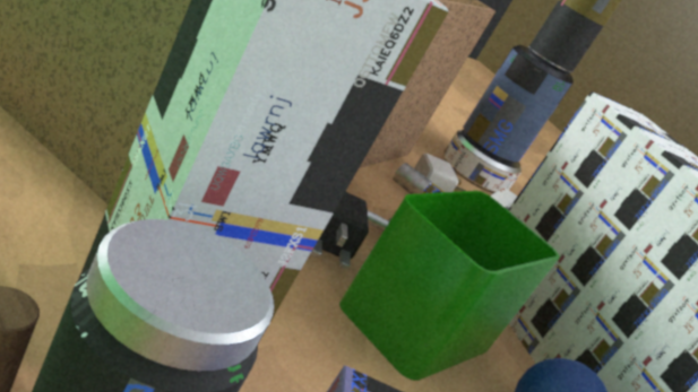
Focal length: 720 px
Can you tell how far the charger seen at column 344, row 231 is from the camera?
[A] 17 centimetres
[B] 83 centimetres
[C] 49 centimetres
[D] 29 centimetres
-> [C]
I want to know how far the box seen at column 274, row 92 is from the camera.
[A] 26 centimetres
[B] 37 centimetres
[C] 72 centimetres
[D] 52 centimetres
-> [A]
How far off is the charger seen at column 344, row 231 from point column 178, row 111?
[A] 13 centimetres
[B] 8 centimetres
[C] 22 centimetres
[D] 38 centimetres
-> [C]
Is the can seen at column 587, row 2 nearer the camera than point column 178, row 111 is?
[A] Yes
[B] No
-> [B]
